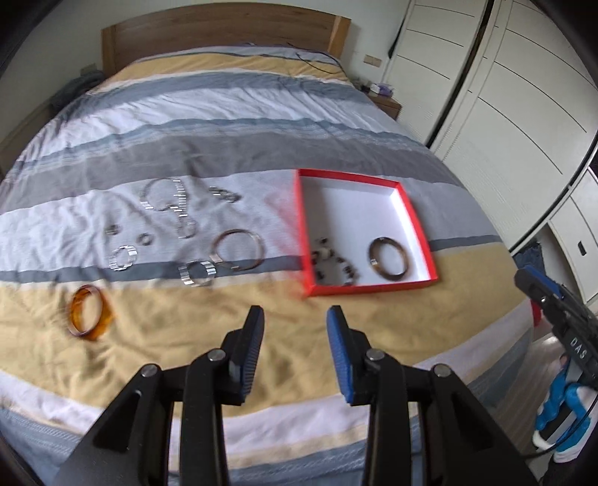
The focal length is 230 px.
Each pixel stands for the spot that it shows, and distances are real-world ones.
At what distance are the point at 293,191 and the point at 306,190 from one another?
0.023 meters

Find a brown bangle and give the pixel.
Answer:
(392, 277)

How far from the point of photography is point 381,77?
1.518 meters

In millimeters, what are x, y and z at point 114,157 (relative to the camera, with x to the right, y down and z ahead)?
(-418, -218, 371)

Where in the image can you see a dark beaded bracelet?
(322, 256)

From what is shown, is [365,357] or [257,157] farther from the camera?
[257,157]

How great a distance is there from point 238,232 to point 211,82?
0.844 m

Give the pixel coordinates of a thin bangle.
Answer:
(261,248)

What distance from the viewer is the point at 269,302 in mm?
271

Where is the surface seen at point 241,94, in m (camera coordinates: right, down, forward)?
(-0.193, -0.554, 0.653)

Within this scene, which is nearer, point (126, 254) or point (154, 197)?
point (126, 254)

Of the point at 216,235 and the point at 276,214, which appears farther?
the point at 276,214

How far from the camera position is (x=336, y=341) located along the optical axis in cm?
9.3

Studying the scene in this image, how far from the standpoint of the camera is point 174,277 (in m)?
0.260

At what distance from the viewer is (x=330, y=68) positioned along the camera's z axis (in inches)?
42.29

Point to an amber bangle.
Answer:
[100,329]

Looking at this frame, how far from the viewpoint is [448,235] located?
1.309 feet

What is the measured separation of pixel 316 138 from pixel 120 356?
22.55 inches

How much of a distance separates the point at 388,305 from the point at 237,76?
1.123m

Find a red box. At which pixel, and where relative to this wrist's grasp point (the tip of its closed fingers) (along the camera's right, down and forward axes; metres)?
(418, 224), offset (0.207, -0.082, 0.217)

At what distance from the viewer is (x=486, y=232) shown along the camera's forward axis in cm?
45.1

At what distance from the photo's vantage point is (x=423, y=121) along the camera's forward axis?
1.274 m
